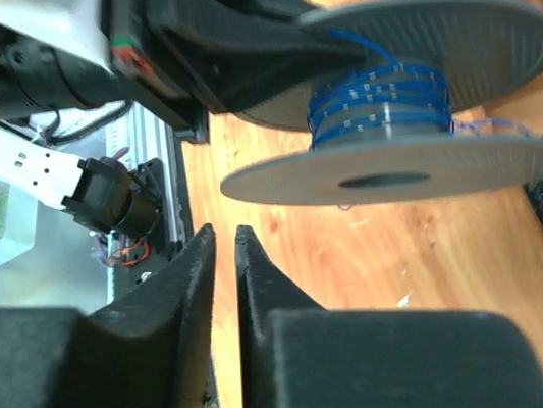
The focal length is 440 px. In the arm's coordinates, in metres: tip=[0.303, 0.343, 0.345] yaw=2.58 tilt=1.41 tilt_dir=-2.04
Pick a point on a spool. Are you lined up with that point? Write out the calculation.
Spool: pixel (385, 155)
Spot straight below the gripper: (414, 354)
Error right in the image ~ 0.046 m (as if seen from straight overhead; perspective puts the point's pixel left of the landing spot)
Error up in the image ~ 0.055 m
Image right, in the arm's axes = (cos(yaw), sin(yaw)) = (cos(2.58), sin(2.58)) = (-0.846, 0.533)
Image up, in the arm's axes = (-sin(yaw), cos(yaw)) = (-0.533, -0.846)
Move = error right * image right + error up * image up = 0.046 * (-0.846, 0.533) + 0.055 * (-0.533, -0.846) = (-0.068, -0.022) m
Target = tip + move = (0.303, 0.343) + (-0.068, -0.022) = (0.235, 0.321) m
Distance to move = sqrt((-0.068)**2 + (-0.022)**2) = 0.071 m
Lined up (within 0.02 m)? 0.071 >= 0.02, so no
